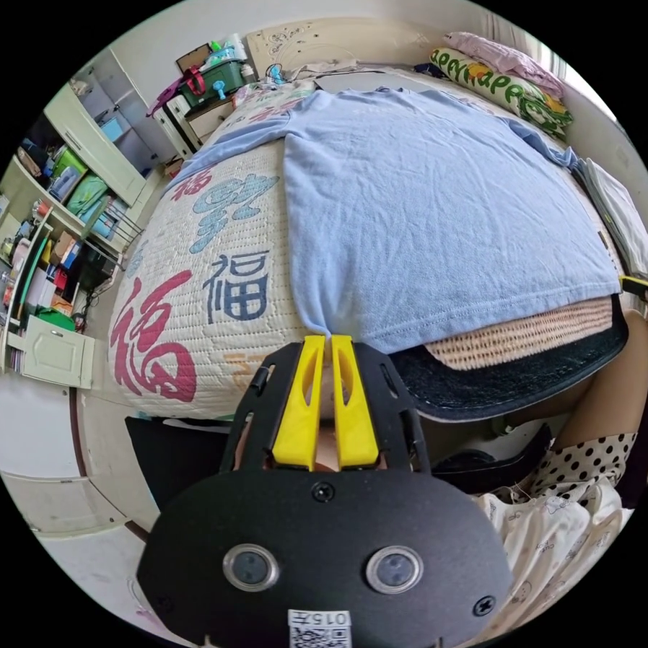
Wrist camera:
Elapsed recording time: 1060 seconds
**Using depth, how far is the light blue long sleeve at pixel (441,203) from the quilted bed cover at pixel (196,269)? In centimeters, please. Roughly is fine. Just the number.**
50

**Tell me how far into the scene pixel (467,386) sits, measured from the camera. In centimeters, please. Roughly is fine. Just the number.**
23

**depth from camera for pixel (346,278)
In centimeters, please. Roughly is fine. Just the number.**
29

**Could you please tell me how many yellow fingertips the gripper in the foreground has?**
Two

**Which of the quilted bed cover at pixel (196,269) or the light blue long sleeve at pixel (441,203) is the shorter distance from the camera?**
light blue long sleeve

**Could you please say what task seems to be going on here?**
Folding or spreading out clothing

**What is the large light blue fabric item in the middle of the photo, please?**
A long-sleeved shirt

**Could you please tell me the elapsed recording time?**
The elapsed recording time is 1060 seconds.

